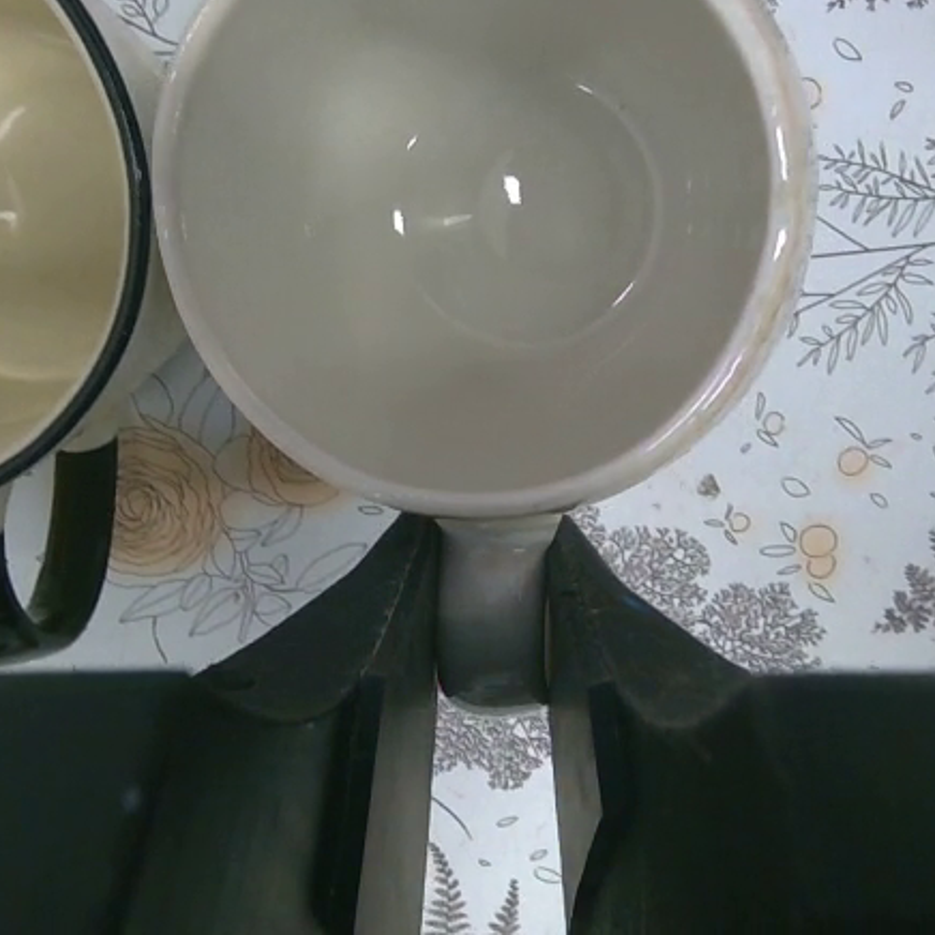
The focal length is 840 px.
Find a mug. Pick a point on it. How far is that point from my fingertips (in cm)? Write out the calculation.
Where the fingertips would meet: at (494, 530), depth: about 14.9 cm
Mug: at (479, 187), depth: about 13.1 cm
Ahead = object depth - fingertip depth = 13.1 - 14.9 = -1.8 cm
Right of the fingertips: about -0.2 cm
Down from the fingertips: about -5.5 cm
Total distance = sqrt(ahead^2 + right^2 + down^2) = sqrt((-1.8)^2 + (-0.2)^2 + (-5.5)^2) = 5.8 cm
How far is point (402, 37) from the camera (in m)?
0.12
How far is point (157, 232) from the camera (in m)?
0.11
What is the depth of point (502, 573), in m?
0.12
